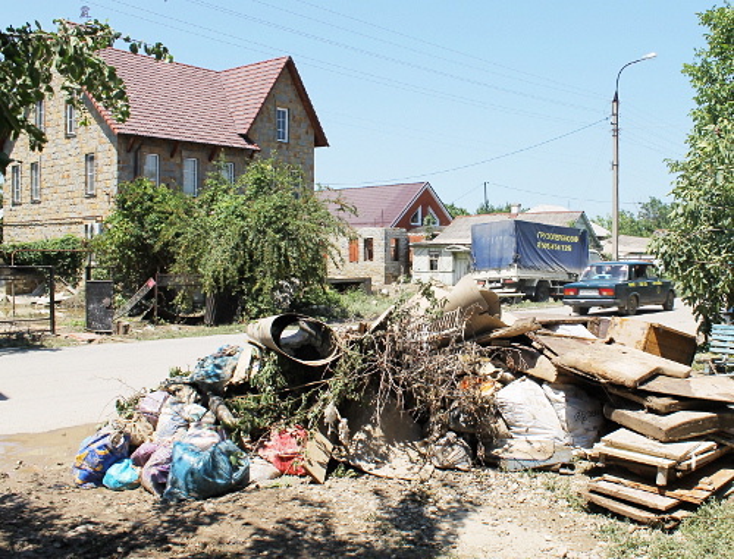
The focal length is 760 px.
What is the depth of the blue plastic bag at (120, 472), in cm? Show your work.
Edges: (102, 479), (139, 479)
Real size ~ 30.8 cm
Apparent size = 139 - 102 = 37 px
Depth = focal length * real size / apparent size = 760 * 30.8 / 37 = 632.6 cm
